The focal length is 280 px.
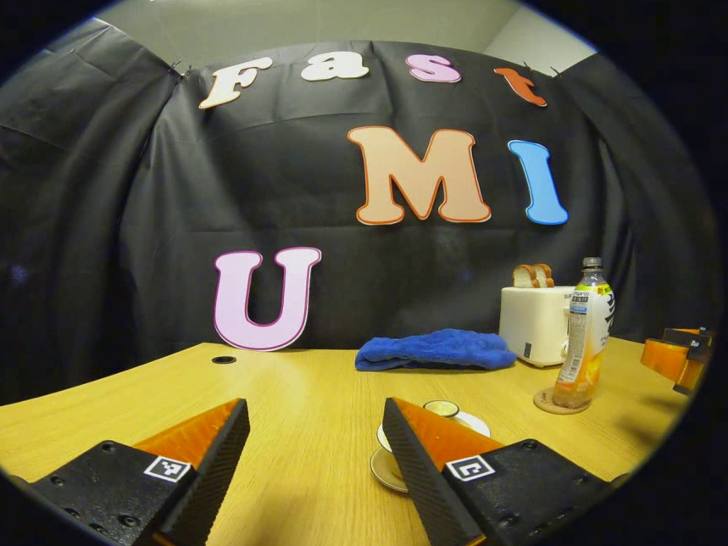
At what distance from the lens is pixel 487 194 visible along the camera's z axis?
0.657 m

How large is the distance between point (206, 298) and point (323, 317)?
0.324 meters

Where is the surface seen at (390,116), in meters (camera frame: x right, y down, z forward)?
(0.101, -0.525, 0.685)

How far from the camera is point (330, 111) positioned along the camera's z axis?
0.686 m

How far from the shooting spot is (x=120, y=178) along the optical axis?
46.4 centimetres

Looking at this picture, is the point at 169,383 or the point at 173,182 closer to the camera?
the point at 169,383

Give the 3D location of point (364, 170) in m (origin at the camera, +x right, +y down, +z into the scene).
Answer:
(0.011, -0.305, 0.672)

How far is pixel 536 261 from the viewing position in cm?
64.5

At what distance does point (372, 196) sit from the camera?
0.667 metres

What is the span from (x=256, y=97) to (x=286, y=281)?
730mm

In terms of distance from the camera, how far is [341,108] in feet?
2.254

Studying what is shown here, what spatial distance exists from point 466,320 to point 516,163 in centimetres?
53.7

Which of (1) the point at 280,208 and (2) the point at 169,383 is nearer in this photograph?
(2) the point at 169,383

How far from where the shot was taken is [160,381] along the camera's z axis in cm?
32.2

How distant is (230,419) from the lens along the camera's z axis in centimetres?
10.0

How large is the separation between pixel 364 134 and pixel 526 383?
754 mm

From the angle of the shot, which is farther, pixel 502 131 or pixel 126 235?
pixel 502 131

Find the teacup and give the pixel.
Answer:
(439, 415)
